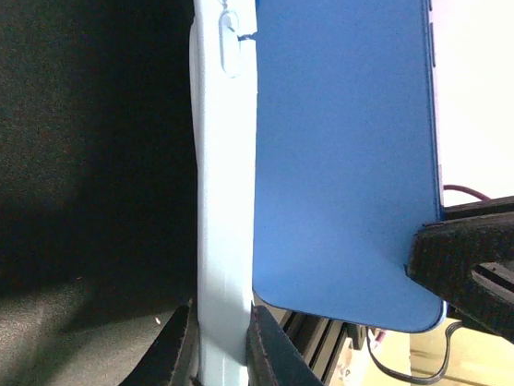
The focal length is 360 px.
distance gripper fingertips→the blue phone near (349, 175) (millimeters)? Around 57 mm
